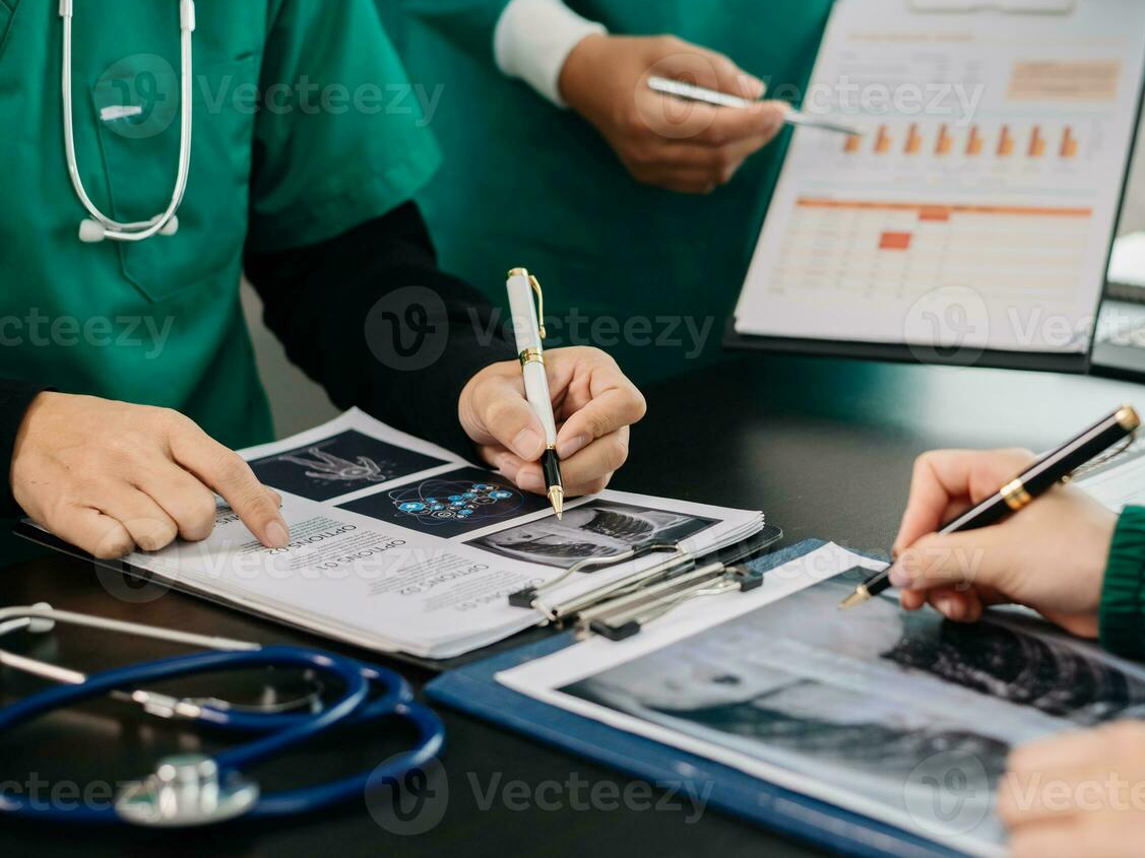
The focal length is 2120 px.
What's the minimum gripper opening that fits around the black pen with gold trim located at x=1028, y=485? Measure in inches. Leave out the unit.
Answer: 0.4
Quick question, how long is the printed chart document located at x=421, y=544? Measure in inches. Leave out the unit.
Answer: 10.8
Range to the black pen with gold trim located at x=1028, y=485? Measure in inches. Leave out the unit.
Answer: 32.8
Looking at this picture, how long is the black pen with gold trim located at x=1028, y=485? Measure in inches. Leave out the unit.
Answer: 5.5
Please give distance of the printed chart document located at x=421, y=544 from the black pen with gold trim located at x=1028, y=485. Measure in inches. Leave out the unit.
Answer: 10.5
